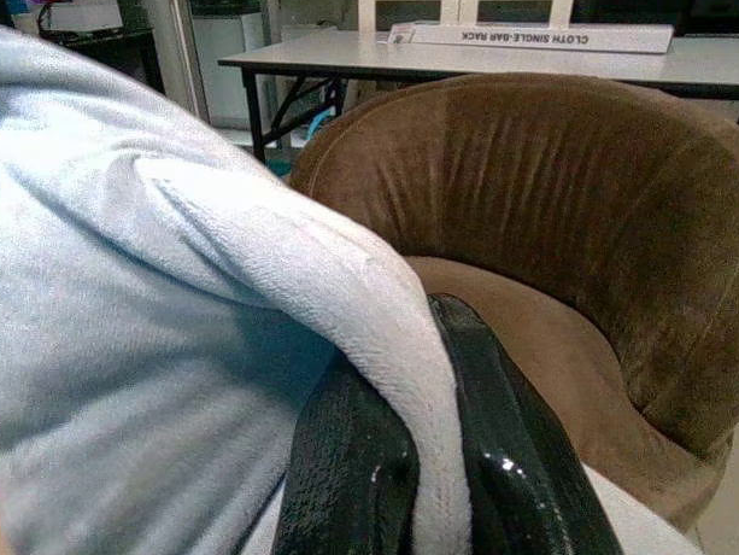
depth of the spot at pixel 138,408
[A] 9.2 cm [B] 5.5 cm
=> A
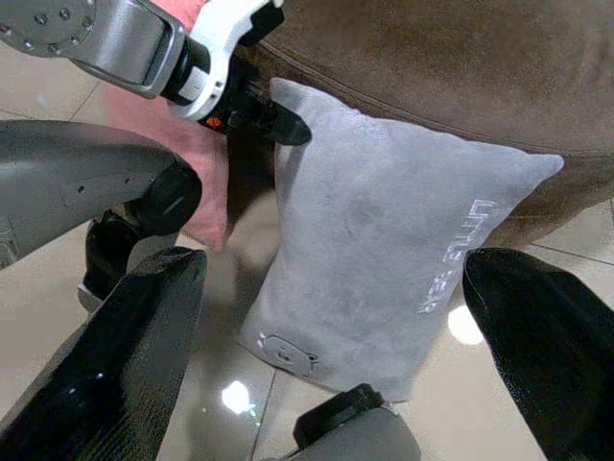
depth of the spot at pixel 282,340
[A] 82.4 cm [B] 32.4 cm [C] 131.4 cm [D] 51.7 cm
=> D
